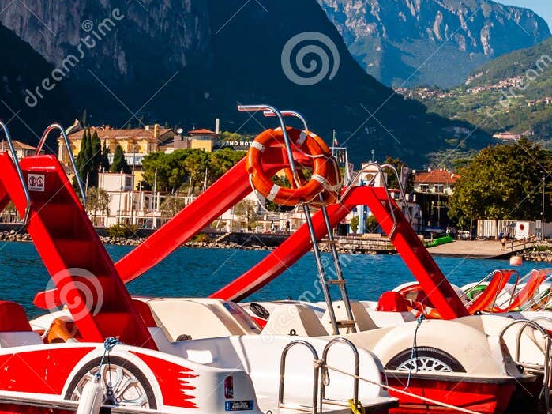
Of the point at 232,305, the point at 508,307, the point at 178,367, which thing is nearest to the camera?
the point at 178,367

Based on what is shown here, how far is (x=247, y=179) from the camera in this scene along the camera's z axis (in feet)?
62.7

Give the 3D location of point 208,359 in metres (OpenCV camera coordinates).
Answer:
(-0.97, 2.20, 16.92)

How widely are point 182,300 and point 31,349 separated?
4491mm

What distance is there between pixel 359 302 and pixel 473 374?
5.30m

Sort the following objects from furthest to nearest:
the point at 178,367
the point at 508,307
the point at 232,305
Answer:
the point at 508,307 → the point at 232,305 → the point at 178,367

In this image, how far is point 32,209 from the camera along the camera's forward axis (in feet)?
51.4

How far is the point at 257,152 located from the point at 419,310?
800 centimetres

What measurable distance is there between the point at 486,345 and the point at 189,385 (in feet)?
25.2

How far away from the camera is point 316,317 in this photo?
21.2 meters

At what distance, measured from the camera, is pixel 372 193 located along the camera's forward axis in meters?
23.2

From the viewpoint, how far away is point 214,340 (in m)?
17.6

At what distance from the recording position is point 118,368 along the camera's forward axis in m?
14.8

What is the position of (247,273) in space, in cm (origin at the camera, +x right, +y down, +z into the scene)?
(-58, 135, 2380)

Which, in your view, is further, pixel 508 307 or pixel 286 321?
pixel 508 307

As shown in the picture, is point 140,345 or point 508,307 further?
point 508,307

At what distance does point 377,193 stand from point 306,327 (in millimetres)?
3801

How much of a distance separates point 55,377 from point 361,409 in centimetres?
405

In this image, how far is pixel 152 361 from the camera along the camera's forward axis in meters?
14.6

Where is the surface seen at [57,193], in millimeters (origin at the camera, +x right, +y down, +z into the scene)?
(-2994, -190, 15952)

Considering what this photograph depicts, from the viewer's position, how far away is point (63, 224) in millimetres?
15931

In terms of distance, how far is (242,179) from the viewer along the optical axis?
19.1 m

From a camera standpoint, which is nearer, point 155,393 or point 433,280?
point 155,393
